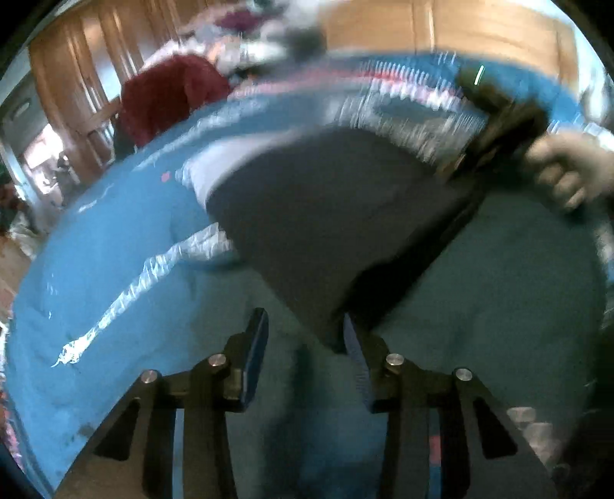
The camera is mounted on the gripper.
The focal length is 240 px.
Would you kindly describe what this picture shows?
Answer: A gripper's two dark jaws point toward a dark piece of cloth on a blue-covered bed, with a hand at the right and a pile of fabrics in the background.
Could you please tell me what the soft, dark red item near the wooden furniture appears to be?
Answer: It appears to be a piece of dark red fabric, possibly a garment or towel.
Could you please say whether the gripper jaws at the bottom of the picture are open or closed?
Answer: They are open.
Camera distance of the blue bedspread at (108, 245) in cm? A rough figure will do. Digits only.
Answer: 27
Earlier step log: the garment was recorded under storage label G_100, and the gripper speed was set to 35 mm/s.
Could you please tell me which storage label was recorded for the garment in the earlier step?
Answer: G_100
